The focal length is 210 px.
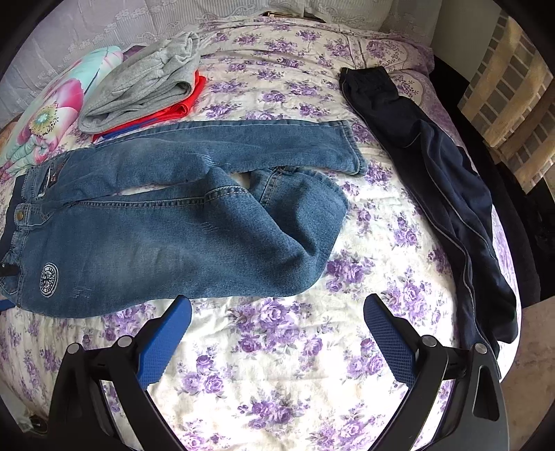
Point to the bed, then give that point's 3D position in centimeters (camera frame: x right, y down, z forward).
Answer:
[278, 347], at (-0.1, 10.6, 18.5)

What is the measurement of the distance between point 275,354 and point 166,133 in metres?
0.336

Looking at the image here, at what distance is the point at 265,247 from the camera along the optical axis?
194 mm

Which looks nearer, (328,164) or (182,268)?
(182,268)

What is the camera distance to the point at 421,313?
0.204 m

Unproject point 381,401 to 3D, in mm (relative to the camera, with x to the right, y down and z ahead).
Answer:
(110, 178, 159)

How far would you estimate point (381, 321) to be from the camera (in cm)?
9.0

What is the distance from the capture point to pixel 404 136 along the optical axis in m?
0.298

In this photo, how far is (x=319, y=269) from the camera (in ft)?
0.653

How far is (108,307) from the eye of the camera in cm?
16.1

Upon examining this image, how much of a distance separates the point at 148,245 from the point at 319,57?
56.1cm

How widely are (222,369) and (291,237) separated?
0.484 feet

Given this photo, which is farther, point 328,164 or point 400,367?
point 328,164

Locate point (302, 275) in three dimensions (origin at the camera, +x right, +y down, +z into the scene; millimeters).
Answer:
(21, 35, 187)

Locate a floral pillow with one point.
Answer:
(52, 115)

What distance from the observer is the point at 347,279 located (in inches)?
8.62

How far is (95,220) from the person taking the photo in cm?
20.7

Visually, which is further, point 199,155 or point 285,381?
point 199,155

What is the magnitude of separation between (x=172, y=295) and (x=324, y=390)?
0.565 feet
